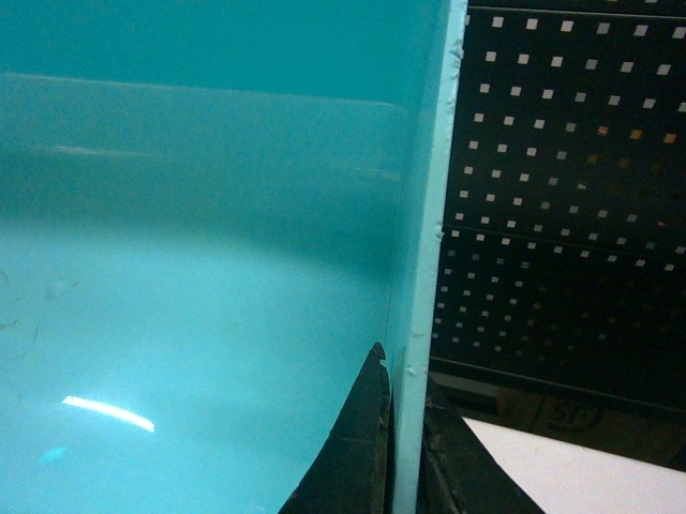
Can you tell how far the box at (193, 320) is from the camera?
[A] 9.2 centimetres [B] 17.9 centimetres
B
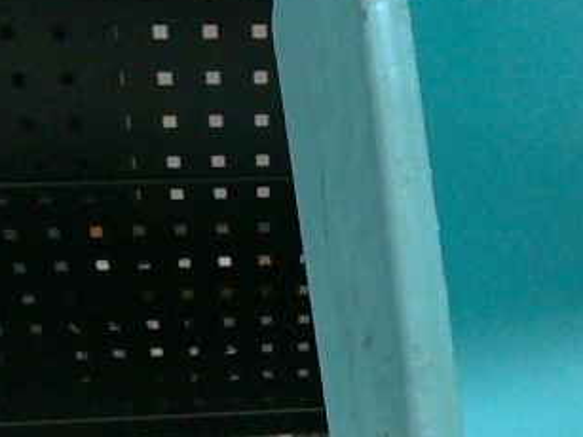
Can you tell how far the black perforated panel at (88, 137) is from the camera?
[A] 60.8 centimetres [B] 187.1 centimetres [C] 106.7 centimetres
A
